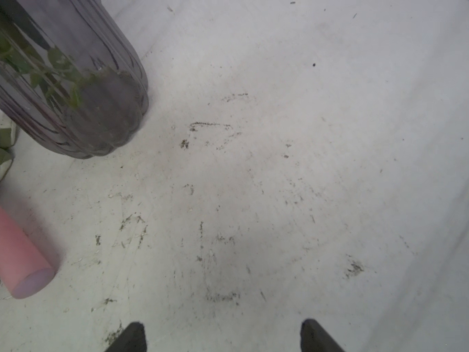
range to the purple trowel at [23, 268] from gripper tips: 6 in
